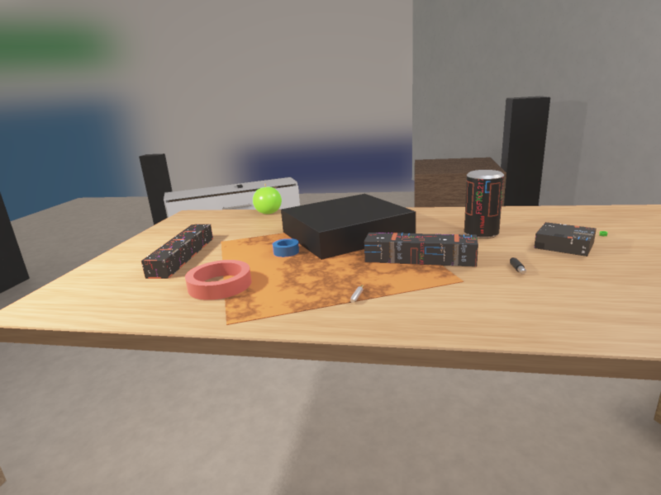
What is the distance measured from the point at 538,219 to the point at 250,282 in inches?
24.43

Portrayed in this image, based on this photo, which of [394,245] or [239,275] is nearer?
[239,275]

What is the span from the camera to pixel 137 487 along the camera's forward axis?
144.5 cm

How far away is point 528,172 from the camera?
264.8cm

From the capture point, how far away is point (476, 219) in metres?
0.808

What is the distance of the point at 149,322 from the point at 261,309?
0.155m

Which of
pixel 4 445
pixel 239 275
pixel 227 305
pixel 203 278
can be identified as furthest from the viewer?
pixel 4 445

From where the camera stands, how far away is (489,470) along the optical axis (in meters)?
1.422

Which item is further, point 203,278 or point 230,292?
point 203,278

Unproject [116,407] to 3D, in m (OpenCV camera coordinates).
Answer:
(-0.919, 0.689, 1.830)

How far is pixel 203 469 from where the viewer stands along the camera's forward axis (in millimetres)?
1502

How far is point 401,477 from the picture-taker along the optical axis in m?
1.420

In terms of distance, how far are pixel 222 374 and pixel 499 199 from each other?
1.611 metres

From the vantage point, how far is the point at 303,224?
0.808 meters

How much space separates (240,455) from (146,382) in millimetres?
698

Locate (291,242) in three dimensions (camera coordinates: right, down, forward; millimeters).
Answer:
(-76, -9, 821)

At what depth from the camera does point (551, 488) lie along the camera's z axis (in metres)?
1.346
